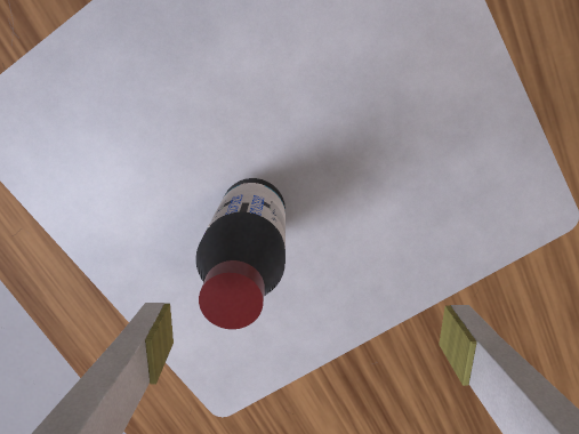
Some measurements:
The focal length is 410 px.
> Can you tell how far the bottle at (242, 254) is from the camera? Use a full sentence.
In this image, the depth of the bottle at (242, 254) is roughly 20.5 centimeters.
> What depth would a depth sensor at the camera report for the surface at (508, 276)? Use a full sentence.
The camera's distance to the surface at (508, 276) comes out to 34.6 centimeters.
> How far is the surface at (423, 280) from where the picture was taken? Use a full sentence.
The surface at (423, 280) lies at roughly 34.6 centimeters from the camera.
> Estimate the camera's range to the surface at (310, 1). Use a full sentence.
From the lens, the surface at (310, 1) is about 27.8 centimeters away.
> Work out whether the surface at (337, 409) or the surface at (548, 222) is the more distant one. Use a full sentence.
Looking at the surface at (337, 409) and the surface at (548, 222), the one further back is the surface at (337, 409).
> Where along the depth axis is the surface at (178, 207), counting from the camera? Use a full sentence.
The camera's distance to the surface at (178, 207) comes out to 32.4 centimeters.
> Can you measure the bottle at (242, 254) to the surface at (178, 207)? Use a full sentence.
The distance from the bottle at (242, 254) to the surface at (178, 207) is 13.8 centimeters.
